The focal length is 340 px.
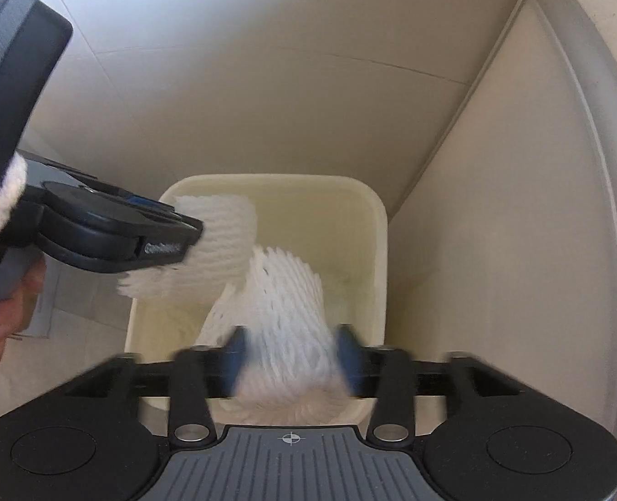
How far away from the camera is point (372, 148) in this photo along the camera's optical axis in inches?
12.84

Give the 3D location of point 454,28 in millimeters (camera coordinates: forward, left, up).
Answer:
(183, -101, 150)

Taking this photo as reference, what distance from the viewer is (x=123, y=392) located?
0.066m

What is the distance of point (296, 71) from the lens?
248mm

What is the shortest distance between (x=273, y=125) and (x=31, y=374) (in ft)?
3.042

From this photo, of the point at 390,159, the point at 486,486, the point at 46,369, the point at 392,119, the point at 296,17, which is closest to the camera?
the point at 486,486

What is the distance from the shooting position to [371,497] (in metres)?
0.042

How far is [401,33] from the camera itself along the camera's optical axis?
198 mm

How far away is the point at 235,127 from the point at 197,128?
4.2 cm

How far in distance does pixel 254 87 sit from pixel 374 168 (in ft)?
0.513

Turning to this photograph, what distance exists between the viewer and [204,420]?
6.0 cm

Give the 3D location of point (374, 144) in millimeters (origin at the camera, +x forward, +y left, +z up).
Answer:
(320, -65, 104)

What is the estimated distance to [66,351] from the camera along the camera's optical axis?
2.289 ft

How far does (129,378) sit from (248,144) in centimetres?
31.3

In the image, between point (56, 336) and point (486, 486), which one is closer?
point (486, 486)

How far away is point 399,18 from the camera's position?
186 mm

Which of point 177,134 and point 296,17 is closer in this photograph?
point 296,17

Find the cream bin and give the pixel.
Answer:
(376, 229)
